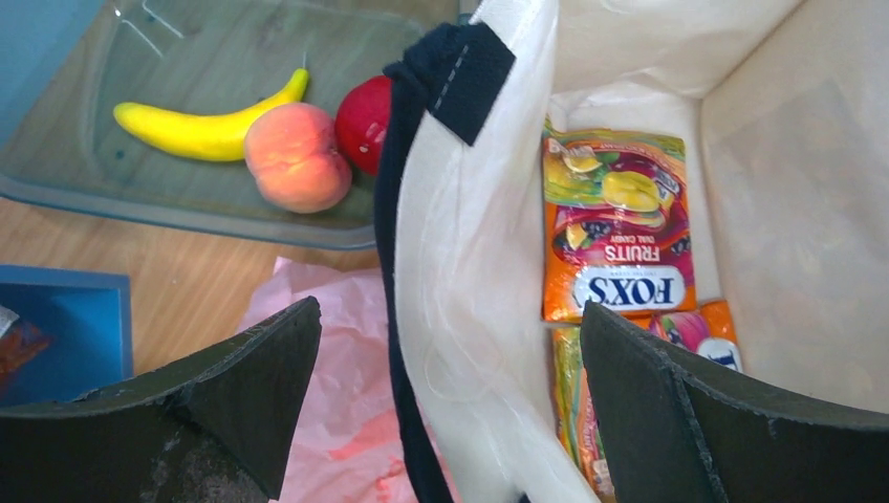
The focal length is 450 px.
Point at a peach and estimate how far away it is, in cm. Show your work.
Pixel: (298, 165)
Edges: (277, 107), (315, 212)
Size in the image = sqrt((315 - 277)^2 + (212 - 107)^2) = 112 px
True size: about 7.8 cm
Depth = focal length * true size / size in the image = 450 * 7.8 / 112 = 31.3 cm
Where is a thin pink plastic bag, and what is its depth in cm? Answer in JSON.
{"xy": [347, 456], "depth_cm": 29.1}
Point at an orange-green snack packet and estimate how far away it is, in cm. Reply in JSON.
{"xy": [615, 199], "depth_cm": 33.2}
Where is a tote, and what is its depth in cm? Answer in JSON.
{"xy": [751, 78], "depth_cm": 29.1}
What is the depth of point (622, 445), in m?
0.112
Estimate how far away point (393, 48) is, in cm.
39.6
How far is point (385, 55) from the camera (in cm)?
39.6
